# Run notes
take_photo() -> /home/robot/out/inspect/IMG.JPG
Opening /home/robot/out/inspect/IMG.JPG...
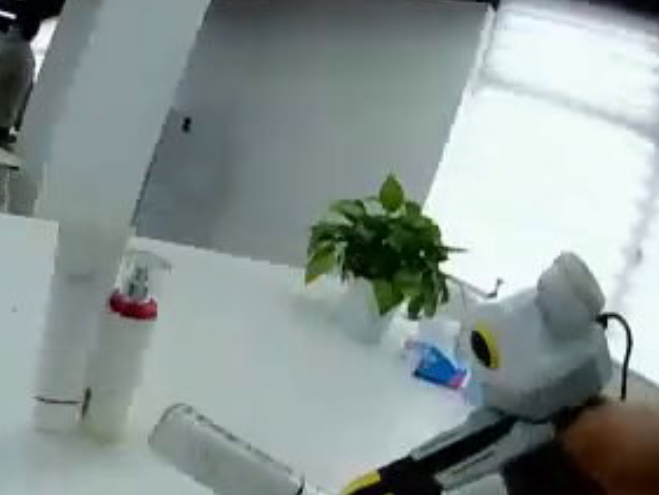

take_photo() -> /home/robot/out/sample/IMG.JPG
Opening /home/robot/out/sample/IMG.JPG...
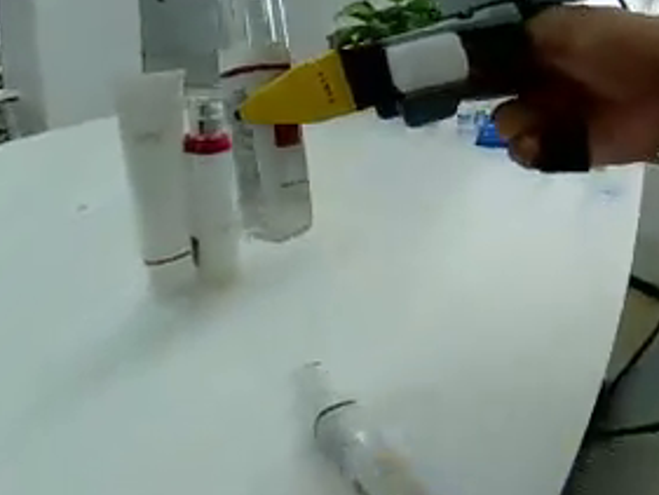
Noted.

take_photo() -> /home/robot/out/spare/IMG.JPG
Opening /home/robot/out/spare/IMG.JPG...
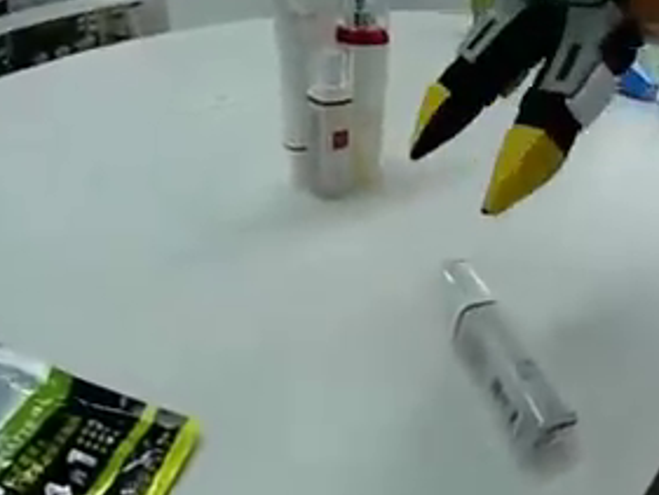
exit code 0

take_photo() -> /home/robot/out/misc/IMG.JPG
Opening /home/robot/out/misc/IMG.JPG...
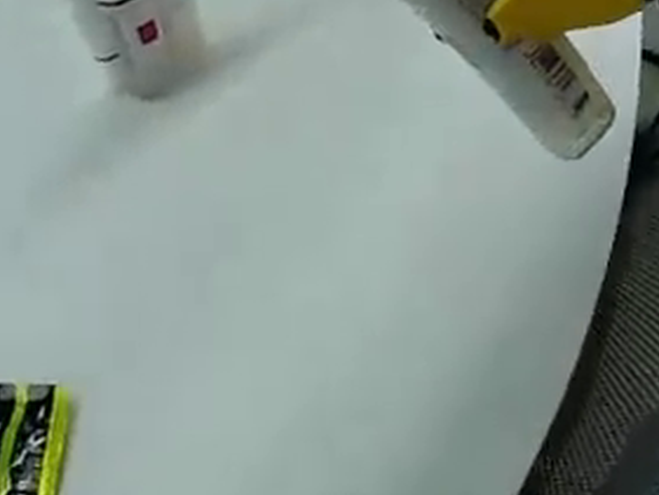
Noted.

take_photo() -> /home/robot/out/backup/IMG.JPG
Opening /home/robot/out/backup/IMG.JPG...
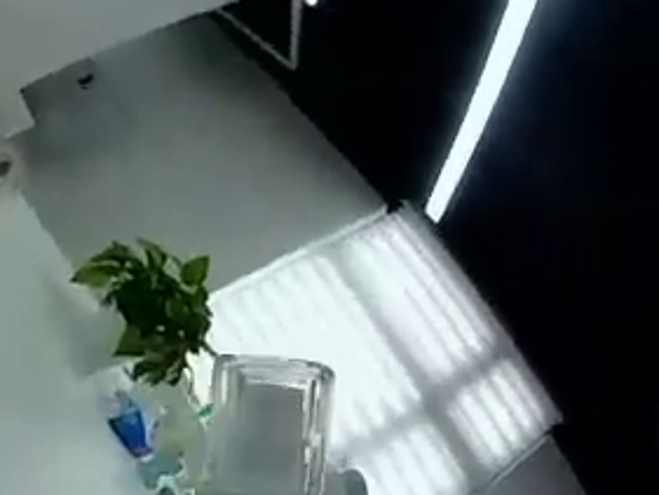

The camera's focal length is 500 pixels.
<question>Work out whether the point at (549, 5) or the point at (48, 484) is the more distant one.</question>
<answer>the point at (549, 5)</answer>
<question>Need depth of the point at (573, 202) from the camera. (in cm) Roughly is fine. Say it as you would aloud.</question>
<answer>two hundred forty centimetres</answer>
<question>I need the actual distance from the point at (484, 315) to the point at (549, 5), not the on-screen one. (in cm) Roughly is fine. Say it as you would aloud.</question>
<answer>one hundred eighty-one centimetres</answer>
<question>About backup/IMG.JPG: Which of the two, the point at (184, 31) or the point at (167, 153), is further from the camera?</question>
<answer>the point at (184, 31)</answer>
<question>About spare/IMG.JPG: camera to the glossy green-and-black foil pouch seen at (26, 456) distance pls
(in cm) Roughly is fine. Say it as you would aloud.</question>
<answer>nineteen centimetres</answer>
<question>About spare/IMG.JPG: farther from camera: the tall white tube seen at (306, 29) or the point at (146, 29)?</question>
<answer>the point at (146, 29)</answer>
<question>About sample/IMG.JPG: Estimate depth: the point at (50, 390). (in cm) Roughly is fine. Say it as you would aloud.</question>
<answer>twenty-eight centimetres</answer>
